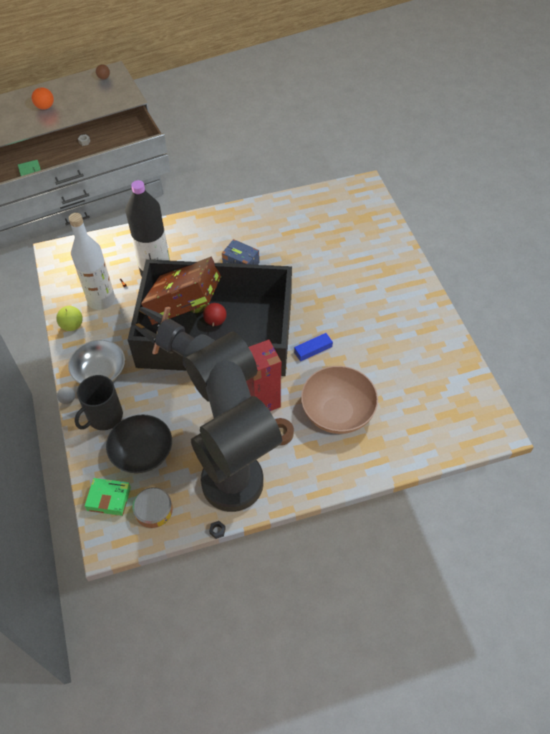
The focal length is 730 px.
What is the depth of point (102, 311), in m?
1.94
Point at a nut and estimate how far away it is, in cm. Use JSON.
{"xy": [217, 534], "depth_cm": 157.2}
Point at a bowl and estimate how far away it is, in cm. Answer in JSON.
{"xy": [339, 399], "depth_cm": 177.7}
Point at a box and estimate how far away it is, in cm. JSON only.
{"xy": [107, 497], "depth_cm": 161.0}
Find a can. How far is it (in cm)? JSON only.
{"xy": [152, 507], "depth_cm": 158.8}
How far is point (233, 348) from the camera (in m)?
1.50
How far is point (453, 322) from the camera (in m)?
1.91
